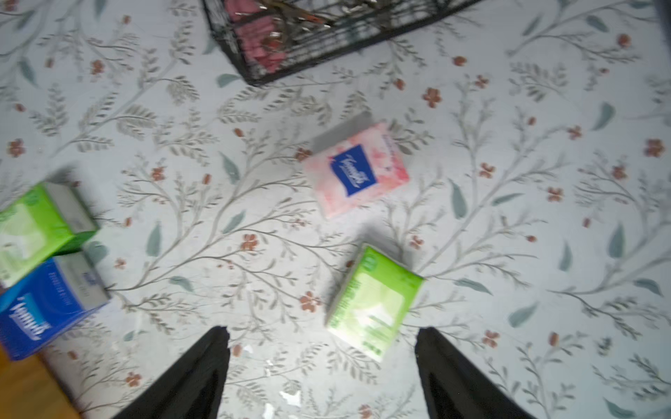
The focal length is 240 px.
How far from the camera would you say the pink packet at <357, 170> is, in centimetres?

19.9

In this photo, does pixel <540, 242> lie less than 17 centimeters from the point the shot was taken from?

No

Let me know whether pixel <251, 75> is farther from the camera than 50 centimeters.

No

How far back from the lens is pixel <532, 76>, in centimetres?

22.8

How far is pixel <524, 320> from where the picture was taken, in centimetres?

22.2

